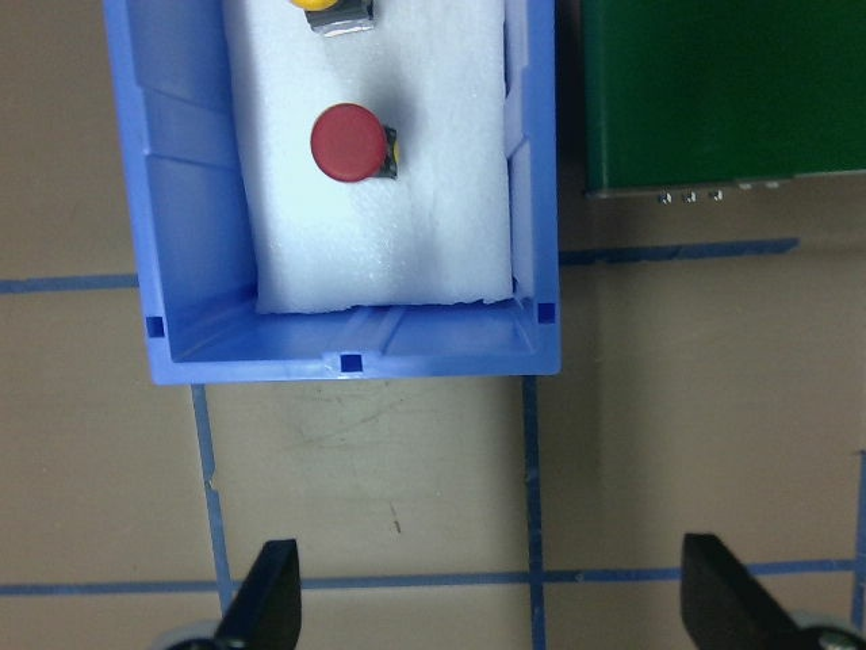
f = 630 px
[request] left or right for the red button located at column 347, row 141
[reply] left
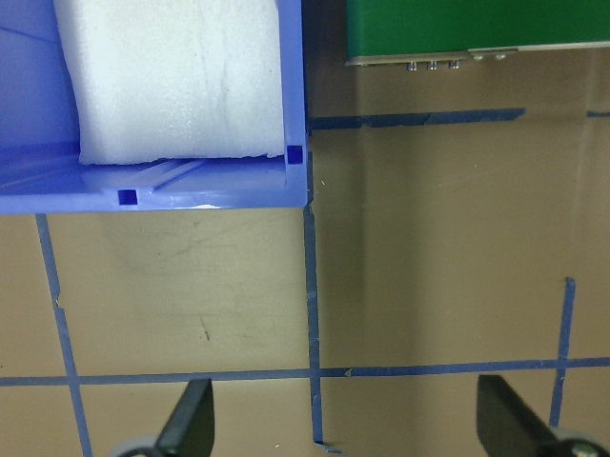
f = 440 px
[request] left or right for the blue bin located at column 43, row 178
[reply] left
